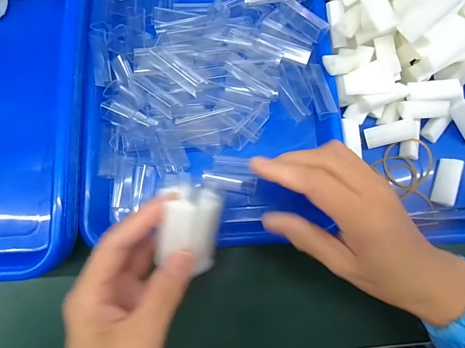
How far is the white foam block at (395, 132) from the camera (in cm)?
31.8
